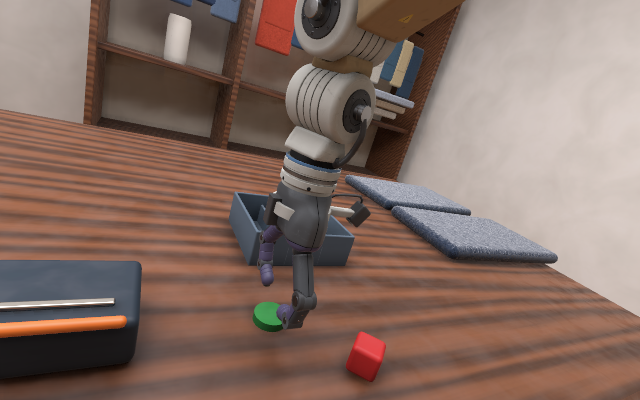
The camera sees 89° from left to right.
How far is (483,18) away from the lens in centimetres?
335.3

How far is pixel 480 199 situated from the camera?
10.412 feet

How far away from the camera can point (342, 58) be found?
275mm

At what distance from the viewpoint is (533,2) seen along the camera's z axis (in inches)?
115.14

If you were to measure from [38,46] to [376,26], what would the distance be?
12.071 feet

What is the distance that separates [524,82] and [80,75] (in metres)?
4.02

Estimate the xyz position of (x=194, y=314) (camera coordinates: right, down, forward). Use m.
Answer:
(-0.143, 0.131, 0.369)

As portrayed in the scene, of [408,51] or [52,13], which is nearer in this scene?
[52,13]

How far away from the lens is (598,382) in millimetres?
470

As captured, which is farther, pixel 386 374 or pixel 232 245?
pixel 232 245

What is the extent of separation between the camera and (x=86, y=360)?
0.27 m

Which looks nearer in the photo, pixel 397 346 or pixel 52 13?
pixel 397 346

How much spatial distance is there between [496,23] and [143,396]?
4002mm

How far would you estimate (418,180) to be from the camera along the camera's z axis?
3.90m

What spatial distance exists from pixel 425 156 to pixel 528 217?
1.37 metres

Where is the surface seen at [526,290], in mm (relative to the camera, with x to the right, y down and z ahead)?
(459, 201, 719)

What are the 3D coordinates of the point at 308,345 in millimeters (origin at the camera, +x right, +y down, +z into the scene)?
(-13, 168, 375)

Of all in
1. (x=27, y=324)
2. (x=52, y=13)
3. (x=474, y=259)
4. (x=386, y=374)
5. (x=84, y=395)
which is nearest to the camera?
(x=27, y=324)

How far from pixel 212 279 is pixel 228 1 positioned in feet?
9.44

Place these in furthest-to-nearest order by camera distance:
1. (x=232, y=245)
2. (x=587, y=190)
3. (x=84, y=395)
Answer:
(x=587, y=190) → (x=232, y=245) → (x=84, y=395)

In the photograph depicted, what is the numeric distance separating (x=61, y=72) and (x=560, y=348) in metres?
3.83

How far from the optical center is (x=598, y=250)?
92.01 inches

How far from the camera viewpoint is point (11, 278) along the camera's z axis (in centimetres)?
27.9
